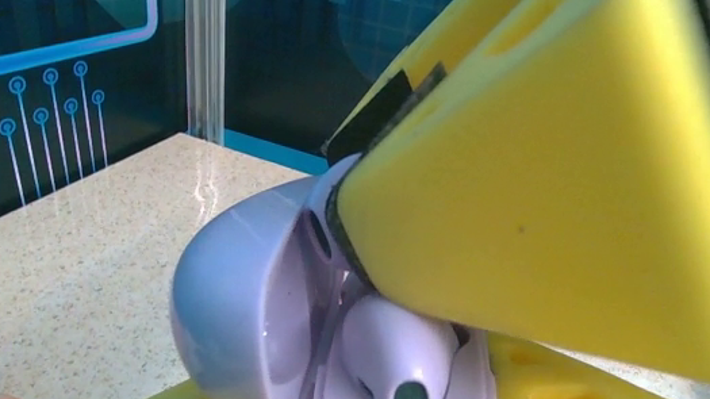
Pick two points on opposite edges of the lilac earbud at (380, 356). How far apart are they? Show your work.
Physical size ≈ 1.4 cm
Endpoints: (341, 341), (448, 383)
Size in the image = √((448 - 341)² + (383 - 341)²) = 115 px
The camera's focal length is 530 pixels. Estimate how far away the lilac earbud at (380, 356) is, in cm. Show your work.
Distance = focal length · physical size / size in the image = 530 · 1.4 / 115 = 6.5 cm
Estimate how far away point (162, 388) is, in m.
0.383
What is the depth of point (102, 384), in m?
0.380
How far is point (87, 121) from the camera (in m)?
0.611
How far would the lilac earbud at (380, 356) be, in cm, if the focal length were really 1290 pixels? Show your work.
Distance = focal length · physical size / size in the image = 1290 · 1.4 / 115 = 15.7 cm
